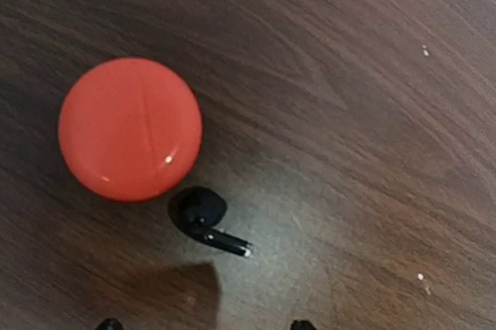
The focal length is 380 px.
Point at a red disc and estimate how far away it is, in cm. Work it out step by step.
Location: (131, 124)
Edge pixels: (59, 129), (201, 129)
Size in the image = 201 - 59 = 142 px
Actual size ~ 4.8 cm
Depth = focal length * actual size / size in the image = 380 * 4.8 / 142 = 12.8 cm
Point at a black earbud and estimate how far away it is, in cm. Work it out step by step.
Location: (199, 209)
Edge pixels: (200, 242), (225, 204)
Size in the image = sqrt((225 - 200)**2 + (242 - 204)**2) = 45 px
Actual size ~ 1.7 cm
Depth = focal length * actual size / size in the image = 380 * 1.7 / 45 = 14.4 cm
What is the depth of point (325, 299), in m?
0.144
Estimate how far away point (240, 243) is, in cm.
14.0
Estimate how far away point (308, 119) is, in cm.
15.4
